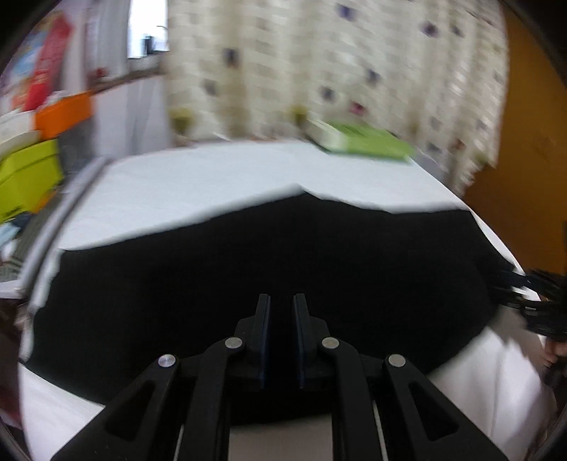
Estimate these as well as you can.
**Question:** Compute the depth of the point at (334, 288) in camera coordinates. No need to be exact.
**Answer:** 0.17m.

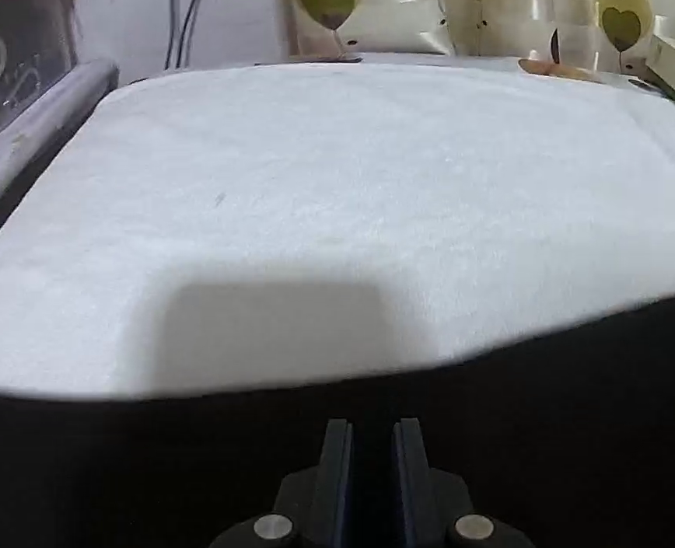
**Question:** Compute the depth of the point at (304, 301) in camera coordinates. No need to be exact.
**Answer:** 0.17m.

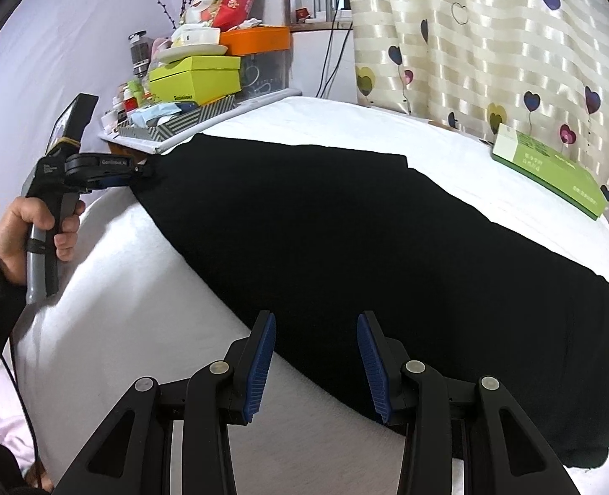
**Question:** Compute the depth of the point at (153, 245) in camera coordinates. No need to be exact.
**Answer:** 0.21m.

